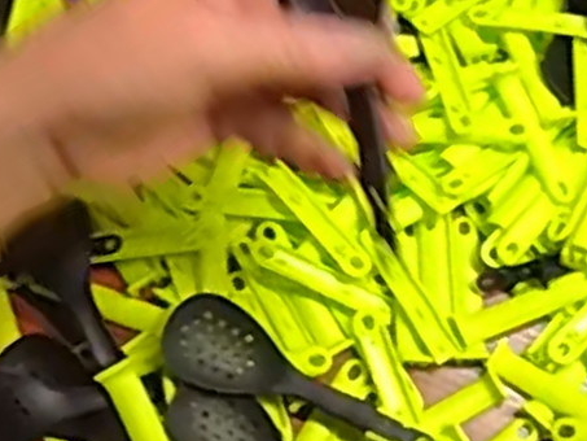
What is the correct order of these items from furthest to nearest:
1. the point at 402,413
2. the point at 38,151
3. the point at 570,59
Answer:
the point at 570,59 > the point at 402,413 > the point at 38,151

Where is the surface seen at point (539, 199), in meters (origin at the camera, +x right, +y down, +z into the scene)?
(0.125, -0.011, 0.458)

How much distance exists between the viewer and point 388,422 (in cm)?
42.1

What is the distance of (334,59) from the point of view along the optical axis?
318 mm

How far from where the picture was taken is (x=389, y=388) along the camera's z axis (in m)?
0.43

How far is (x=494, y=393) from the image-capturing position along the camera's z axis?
43.7 centimetres

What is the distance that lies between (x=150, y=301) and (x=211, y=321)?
0.136 feet

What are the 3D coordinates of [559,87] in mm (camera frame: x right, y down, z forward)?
(142, -71, 481)

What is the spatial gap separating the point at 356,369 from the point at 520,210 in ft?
0.37

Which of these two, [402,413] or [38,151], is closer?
[38,151]

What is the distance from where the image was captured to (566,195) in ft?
1.49

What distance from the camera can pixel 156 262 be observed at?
1.517 ft

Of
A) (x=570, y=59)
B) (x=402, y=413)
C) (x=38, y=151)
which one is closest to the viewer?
(x=38, y=151)

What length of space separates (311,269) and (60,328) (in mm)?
124

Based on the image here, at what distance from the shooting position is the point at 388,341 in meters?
0.44

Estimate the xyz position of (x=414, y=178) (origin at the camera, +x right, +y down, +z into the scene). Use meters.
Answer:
(0.062, -0.021, 0.466)

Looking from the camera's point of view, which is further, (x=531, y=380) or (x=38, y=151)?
(x=531, y=380)

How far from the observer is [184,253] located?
1.529ft

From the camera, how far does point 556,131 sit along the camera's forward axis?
1.549ft

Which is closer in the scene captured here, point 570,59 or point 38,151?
point 38,151

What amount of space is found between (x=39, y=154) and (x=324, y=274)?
17.6cm

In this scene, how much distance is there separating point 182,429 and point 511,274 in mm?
173
